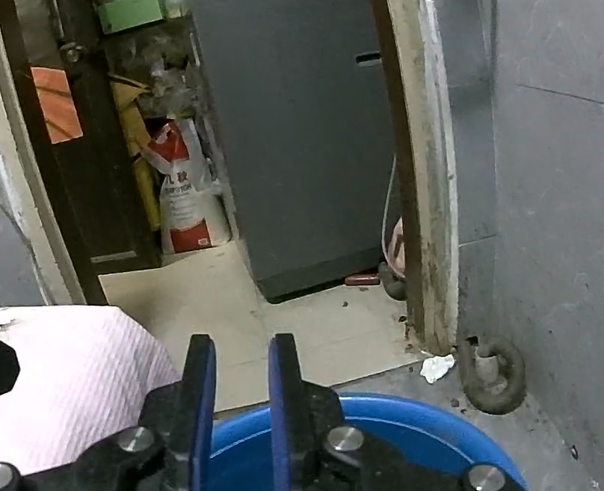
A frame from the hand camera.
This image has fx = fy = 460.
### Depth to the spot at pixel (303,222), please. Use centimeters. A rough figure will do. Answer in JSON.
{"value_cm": 119}

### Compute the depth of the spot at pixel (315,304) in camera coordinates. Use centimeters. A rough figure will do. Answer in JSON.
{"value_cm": 124}

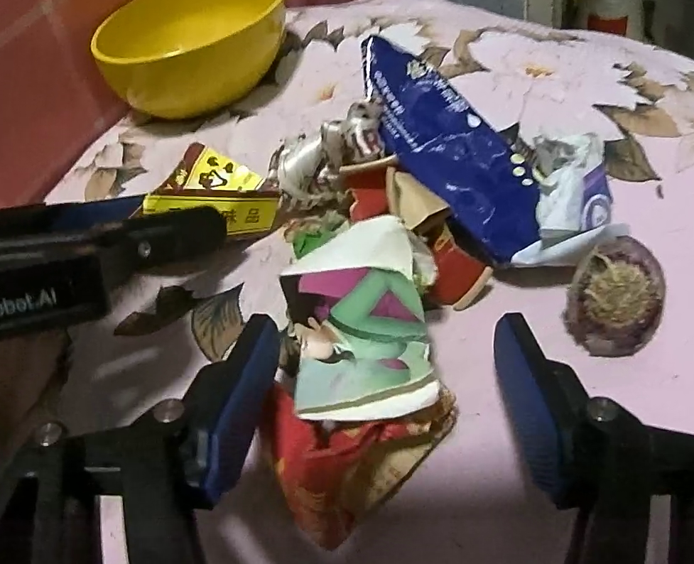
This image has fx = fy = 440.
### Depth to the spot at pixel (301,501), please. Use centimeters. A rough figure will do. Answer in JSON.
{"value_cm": 10}

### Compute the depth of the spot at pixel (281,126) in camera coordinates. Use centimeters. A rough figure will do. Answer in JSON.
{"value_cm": 24}

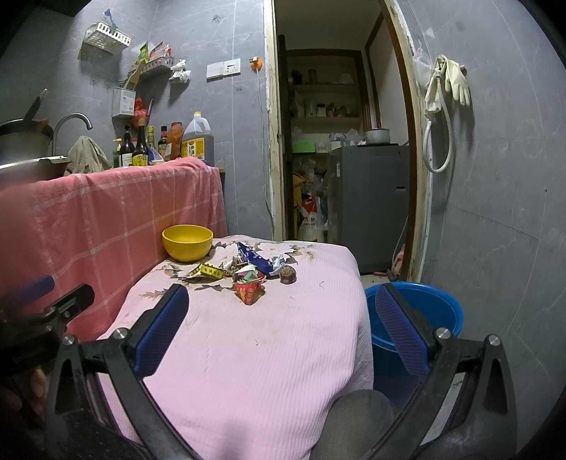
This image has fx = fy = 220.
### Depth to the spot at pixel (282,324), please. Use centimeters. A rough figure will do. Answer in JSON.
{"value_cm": 29}

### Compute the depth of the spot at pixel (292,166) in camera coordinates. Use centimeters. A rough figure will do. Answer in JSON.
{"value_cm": 185}

